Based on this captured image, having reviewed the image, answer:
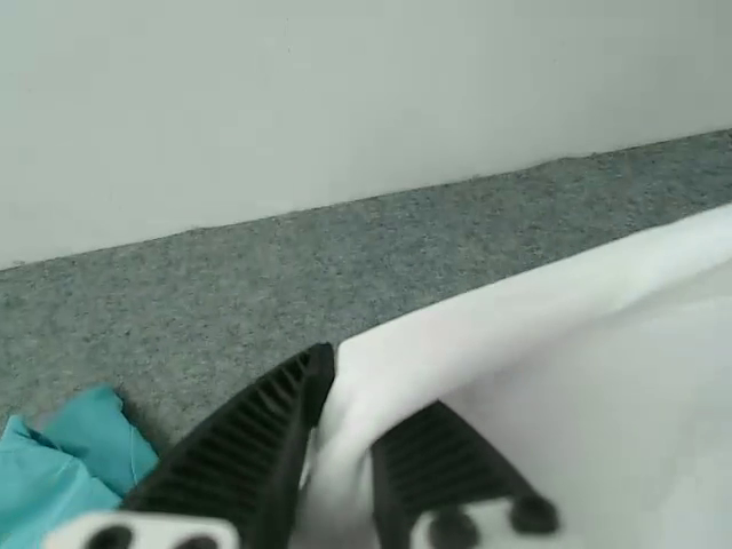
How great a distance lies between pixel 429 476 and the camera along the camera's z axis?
0.091 meters

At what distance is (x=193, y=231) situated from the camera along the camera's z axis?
1.839 ft

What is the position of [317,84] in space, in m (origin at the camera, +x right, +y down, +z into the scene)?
(-0.044, -0.178, 0.482)

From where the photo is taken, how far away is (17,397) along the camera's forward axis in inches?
16.89

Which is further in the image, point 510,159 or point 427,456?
point 510,159

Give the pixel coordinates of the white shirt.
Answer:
(549, 344)

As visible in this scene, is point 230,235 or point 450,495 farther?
point 230,235

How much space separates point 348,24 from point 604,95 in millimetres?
288

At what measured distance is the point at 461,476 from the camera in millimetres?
88

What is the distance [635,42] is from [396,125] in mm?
251

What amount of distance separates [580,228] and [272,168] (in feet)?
1.048

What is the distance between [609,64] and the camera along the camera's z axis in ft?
1.728

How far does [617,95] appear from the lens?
1.817ft

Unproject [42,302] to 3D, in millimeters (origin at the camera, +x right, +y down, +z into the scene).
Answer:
(-312, 26, 502)

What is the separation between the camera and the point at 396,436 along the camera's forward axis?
107 mm

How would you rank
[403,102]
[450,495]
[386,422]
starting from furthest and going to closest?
[403,102]
[386,422]
[450,495]

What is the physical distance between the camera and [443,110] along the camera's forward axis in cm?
52.6

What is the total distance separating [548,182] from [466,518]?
1.819ft
